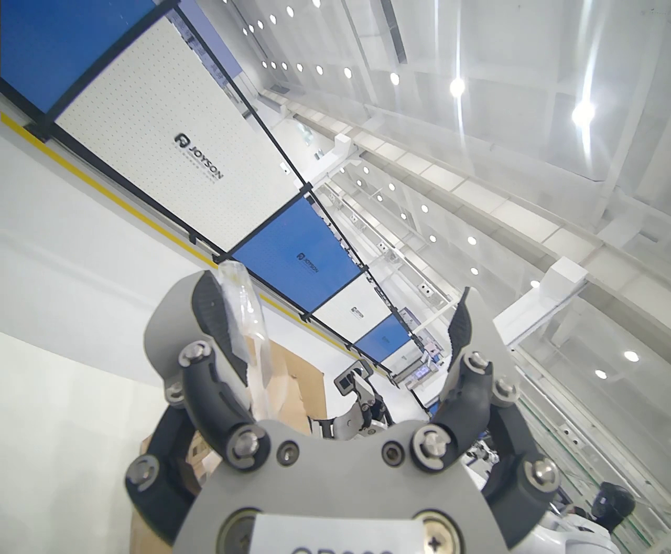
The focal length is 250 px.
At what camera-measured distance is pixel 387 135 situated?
39.644ft

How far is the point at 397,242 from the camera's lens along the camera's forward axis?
12535 mm

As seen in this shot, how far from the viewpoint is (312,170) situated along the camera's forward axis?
38.957 feet

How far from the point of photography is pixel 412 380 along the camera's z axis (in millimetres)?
6819

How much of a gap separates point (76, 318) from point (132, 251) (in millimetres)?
670

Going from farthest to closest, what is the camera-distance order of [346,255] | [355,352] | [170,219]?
1. [355,352]
2. [346,255]
3. [170,219]

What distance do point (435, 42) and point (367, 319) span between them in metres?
9.113

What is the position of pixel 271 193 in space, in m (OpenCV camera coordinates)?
(-0.640, -0.749, 2.239)

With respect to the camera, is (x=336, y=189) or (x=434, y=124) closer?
(x=434, y=124)

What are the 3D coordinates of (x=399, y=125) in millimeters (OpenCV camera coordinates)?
(2511, -6776, 11018)

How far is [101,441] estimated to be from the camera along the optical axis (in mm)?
321

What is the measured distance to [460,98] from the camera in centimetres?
815.7

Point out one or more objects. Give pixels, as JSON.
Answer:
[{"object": "clear bag", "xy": [246, 324]}]

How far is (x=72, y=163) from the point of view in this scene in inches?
58.80

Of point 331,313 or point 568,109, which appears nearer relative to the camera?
point 331,313

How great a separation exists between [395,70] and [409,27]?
1574mm

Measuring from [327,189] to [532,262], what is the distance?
9.532 meters

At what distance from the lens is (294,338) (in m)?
2.743
